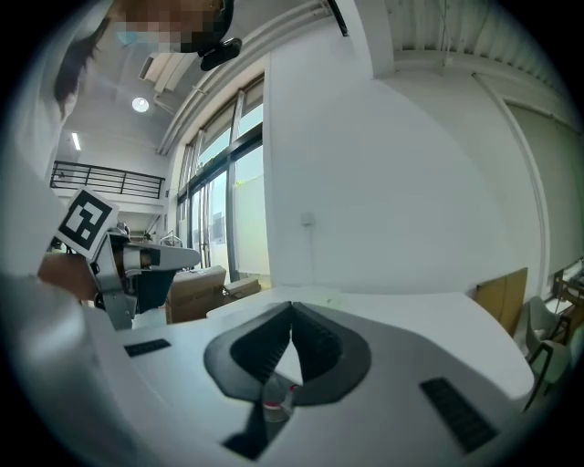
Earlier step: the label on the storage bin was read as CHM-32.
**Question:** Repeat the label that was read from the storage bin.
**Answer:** CHM-32

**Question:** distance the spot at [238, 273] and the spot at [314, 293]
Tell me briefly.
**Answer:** approx 148.8 cm

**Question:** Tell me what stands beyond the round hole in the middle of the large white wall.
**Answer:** There's no round hole in that wall.

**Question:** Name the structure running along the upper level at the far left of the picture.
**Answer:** A metal railing.

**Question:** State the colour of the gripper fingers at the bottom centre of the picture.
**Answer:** The gripper fingers are black.

